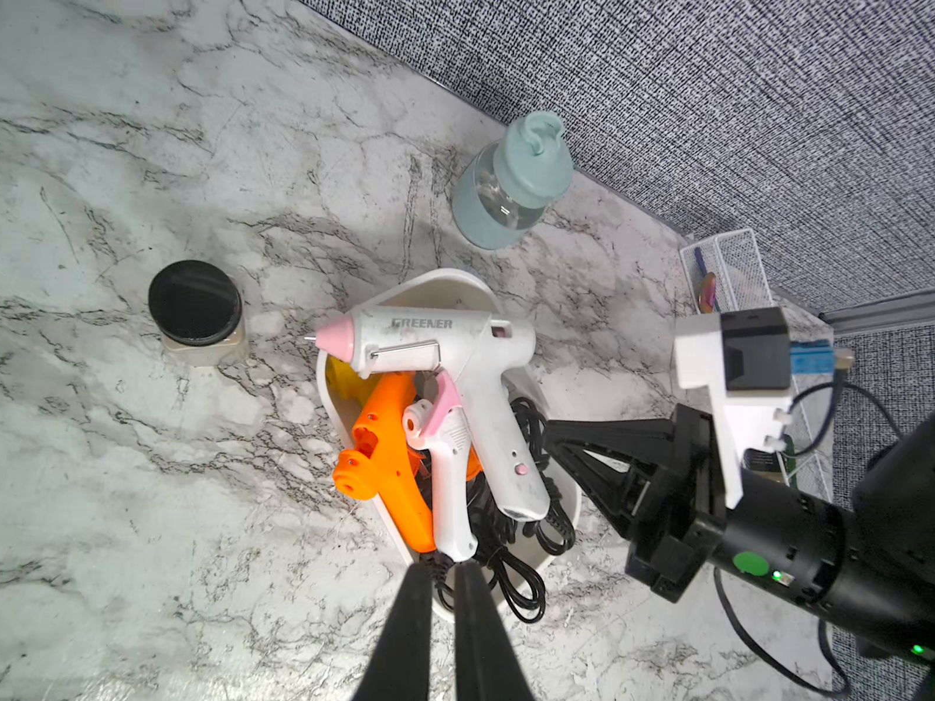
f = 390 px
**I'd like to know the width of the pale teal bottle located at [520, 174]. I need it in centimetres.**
7.3 cm

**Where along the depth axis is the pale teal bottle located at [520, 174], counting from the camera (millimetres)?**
The pale teal bottle located at [520, 174] sits about 309 mm away.

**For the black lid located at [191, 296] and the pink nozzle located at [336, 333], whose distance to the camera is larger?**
The pink nozzle is the farther one.

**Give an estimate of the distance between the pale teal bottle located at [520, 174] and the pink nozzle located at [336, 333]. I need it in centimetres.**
Best guess: 18.7 cm.

